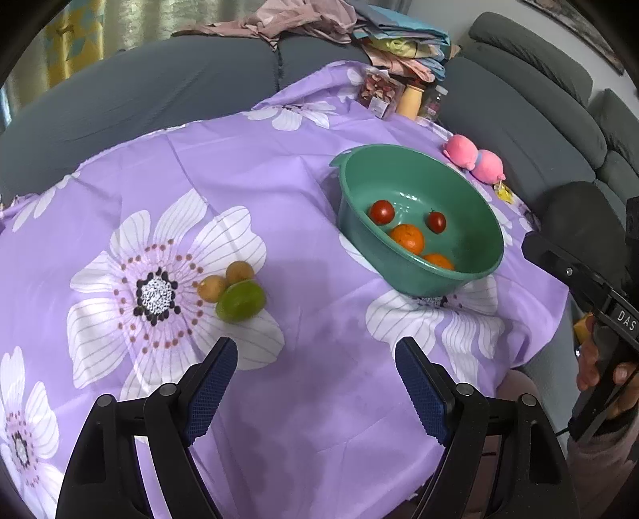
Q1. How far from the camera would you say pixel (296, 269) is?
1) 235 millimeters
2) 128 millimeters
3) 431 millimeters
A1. 1) 235 millimeters

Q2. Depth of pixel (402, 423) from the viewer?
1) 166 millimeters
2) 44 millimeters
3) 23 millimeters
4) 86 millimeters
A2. 1) 166 millimeters

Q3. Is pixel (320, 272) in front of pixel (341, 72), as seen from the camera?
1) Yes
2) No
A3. 1) Yes

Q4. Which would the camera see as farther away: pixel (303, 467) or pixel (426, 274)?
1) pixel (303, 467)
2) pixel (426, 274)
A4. 2) pixel (426, 274)

